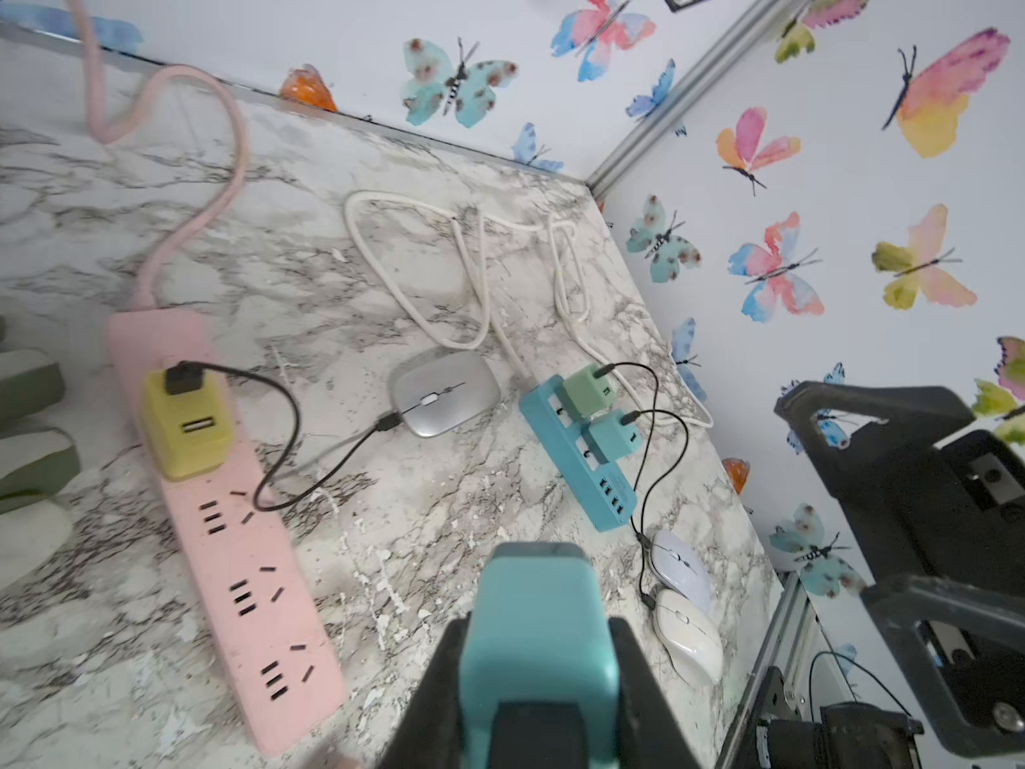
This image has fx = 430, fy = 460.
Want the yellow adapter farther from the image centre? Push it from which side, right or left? Right.
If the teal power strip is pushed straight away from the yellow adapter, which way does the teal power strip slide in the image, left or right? Right.
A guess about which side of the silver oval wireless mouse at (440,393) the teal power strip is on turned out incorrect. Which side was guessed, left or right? Left.
